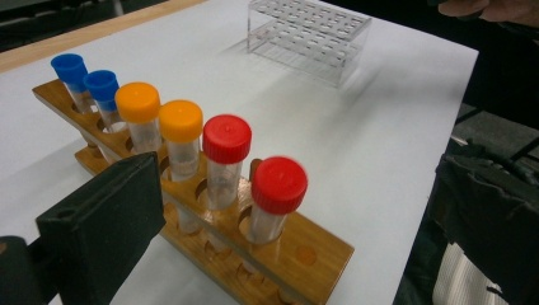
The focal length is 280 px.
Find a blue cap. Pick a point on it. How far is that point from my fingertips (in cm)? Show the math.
Where the fingertips would meet: pixel (292, 171), depth ~ 11.4 cm
Blue cap: pixel (99, 80), depth ~ 15.5 cm
Forward = object depth - fingertip depth = 15.5 - 11.4 = 4.1 cm
Right of the fingertips ~ -10.6 cm
Down from the fingertips ~ -4.8 cm
Distance = sqrt(forward**2 + right**2 + down**2) = sqrt(4.1**2 + (-10.6)**2 + (-4.8)**2) = 12.3 cm
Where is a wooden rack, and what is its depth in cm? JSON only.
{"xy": [300, 263], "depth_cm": 12.7}
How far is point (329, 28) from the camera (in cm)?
35.6
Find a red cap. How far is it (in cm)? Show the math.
Pixel: (280, 181)
Edges: (266, 211), (291, 160)
Apparent span = sqrt((291 - 266)**2 + (211 - 160)**2) = 57 px
Actual span ~ 2.2 cm
Distance from the camera = focal length * actual span / apparent span = 280 * 2.2 / 57 = 10.8 cm
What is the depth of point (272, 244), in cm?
13.3
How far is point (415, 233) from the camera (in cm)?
23.8
